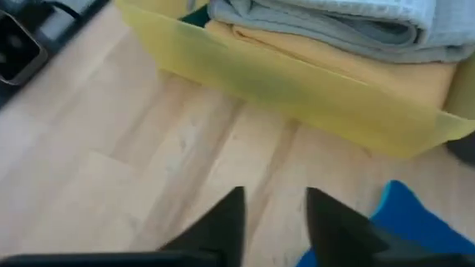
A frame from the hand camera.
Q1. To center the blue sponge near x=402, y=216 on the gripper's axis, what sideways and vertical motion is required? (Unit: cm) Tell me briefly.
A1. Shift 9.2 cm to the right and 4.8 cm down.

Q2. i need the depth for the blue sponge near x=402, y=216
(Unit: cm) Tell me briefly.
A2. Somewhere near 17.8 cm.

